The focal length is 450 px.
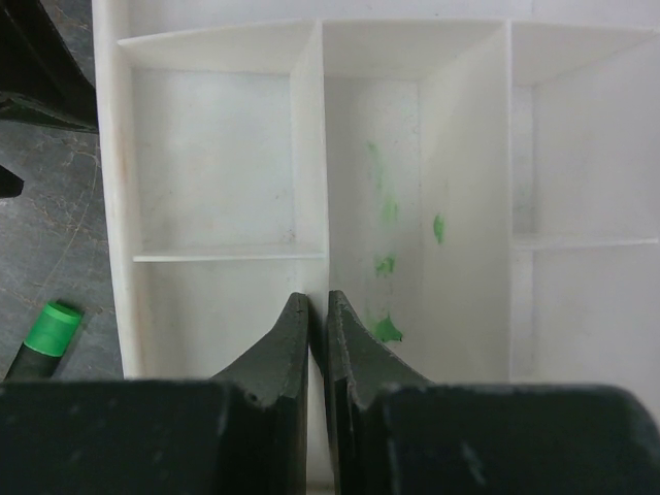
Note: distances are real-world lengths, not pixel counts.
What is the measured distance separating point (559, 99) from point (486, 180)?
0.061 metres

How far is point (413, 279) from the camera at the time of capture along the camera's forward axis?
0.186 m

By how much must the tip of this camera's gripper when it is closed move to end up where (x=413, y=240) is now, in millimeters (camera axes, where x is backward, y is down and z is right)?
(-37, -20, 38)

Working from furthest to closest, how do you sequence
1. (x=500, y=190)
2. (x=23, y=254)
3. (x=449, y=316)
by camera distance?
1. (x=23, y=254)
2. (x=449, y=316)
3. (x=500, y=190)

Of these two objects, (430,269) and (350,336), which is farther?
(430,269)

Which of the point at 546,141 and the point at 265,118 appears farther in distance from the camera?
the point at 546,141

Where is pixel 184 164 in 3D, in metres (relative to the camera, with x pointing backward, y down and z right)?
(-0.163, -0.030, -0.054)

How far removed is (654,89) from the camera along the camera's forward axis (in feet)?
0.499

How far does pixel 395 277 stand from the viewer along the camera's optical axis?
18.4cm

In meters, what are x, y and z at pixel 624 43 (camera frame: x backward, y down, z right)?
(-0.155, -0.071, 0.102)

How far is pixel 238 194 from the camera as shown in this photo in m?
0.168

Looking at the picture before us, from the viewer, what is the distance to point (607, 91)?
0.544 ft

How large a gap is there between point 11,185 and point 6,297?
0.335 ft

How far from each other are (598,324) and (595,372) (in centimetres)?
2.0

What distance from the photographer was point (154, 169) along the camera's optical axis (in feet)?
0.525

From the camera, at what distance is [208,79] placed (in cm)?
16.1

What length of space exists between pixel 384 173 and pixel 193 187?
7.5 centimetres

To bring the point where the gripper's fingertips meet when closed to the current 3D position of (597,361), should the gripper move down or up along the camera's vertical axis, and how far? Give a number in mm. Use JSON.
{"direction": "down", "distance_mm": 28}

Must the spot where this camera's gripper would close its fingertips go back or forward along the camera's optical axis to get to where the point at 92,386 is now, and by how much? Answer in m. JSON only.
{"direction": "back", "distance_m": 0.115}

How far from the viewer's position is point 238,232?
6.63 inches

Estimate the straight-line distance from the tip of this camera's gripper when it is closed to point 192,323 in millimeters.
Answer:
51

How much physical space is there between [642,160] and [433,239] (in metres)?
0.078

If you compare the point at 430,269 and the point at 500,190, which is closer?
the point at 500,190

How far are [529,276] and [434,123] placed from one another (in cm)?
7.8

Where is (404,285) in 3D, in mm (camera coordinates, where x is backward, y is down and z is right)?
(-185, 16, 31)

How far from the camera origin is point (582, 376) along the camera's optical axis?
18.0 centimetres

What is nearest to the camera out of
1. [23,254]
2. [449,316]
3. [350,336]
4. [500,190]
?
[350,336]
